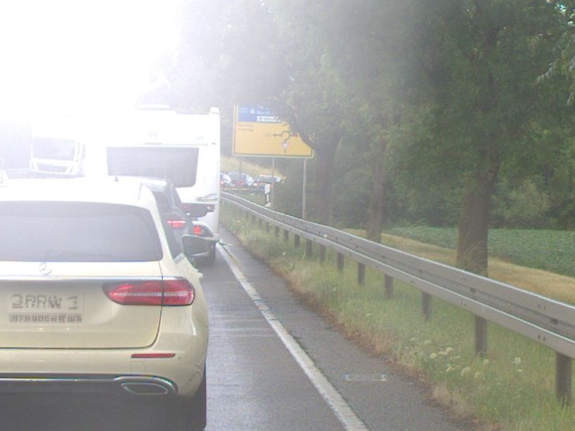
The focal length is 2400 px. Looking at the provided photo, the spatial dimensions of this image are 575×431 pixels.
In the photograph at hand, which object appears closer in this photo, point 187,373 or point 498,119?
point 187,373

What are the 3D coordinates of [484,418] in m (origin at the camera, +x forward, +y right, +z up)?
(14.59, 1.20, -1.22)

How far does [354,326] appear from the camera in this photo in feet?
78.2

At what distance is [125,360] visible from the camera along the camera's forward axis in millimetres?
12849

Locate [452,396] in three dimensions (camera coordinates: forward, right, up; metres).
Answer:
(16.19, 1.11, -1.21)

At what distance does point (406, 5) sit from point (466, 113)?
7.03 feet

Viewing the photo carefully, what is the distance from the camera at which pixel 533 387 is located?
16.0 metres

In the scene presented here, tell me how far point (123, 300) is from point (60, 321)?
0.36 meters

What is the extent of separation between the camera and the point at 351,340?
71.5 feet

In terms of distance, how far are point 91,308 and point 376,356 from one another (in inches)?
291

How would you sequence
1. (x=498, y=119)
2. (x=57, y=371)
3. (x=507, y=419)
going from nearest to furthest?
(x=57, y=371) < (x=507, y=419) < (x=498, y=119)

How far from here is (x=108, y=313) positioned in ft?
42.4

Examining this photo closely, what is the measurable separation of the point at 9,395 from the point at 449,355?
5.59 metres

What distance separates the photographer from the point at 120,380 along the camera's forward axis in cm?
1282

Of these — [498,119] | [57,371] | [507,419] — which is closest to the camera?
[57,371]

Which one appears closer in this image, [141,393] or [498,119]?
[141,393]

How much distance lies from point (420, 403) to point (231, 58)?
64.0 metres

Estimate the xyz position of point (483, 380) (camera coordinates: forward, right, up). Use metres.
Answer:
(16.22, 1.32, -1.11)

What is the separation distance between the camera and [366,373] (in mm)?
18353

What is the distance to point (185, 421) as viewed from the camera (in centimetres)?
1293

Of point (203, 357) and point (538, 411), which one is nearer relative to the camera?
point (203, 357)

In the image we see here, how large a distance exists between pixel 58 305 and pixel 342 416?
2870mm

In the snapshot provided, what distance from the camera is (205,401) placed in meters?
13.1
